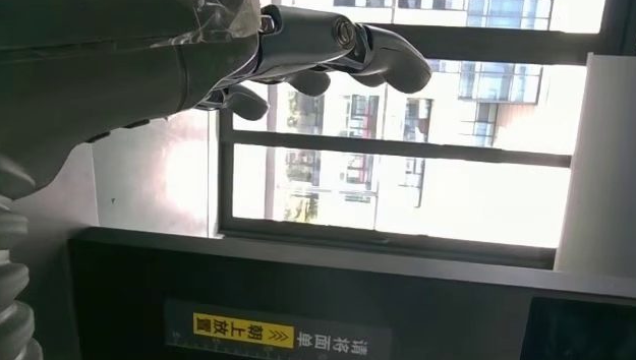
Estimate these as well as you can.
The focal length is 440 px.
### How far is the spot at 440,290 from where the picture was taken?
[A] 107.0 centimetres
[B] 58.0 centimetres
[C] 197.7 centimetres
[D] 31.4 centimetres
D

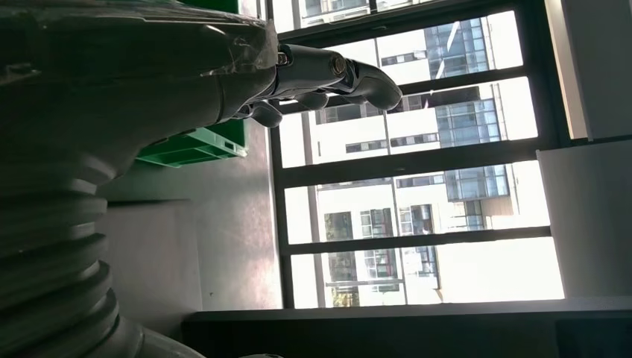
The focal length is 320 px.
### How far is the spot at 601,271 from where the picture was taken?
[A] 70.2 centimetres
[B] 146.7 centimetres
B

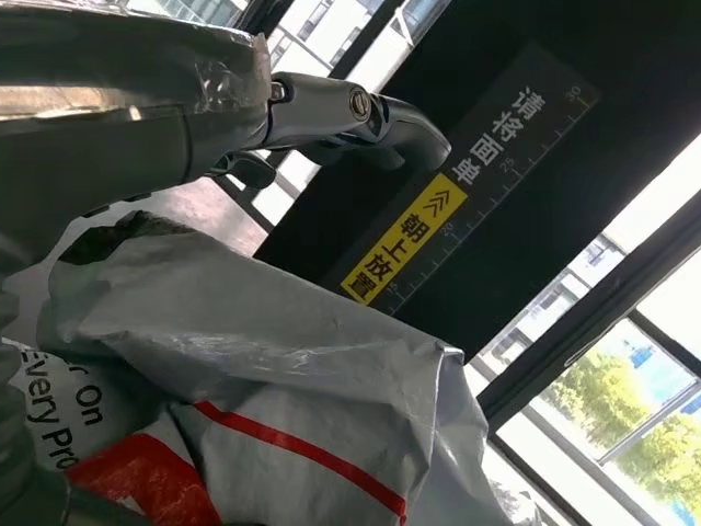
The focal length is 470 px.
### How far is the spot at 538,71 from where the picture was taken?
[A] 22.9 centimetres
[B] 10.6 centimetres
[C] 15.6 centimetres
A

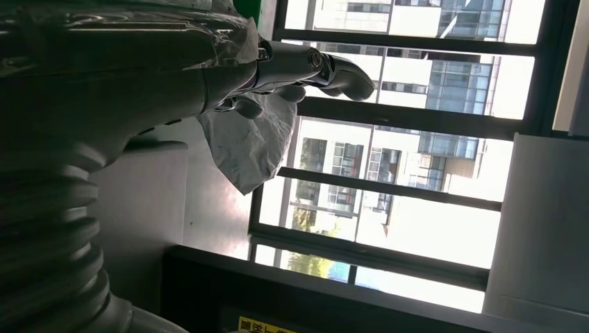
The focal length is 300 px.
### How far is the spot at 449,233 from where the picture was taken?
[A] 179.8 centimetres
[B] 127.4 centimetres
A

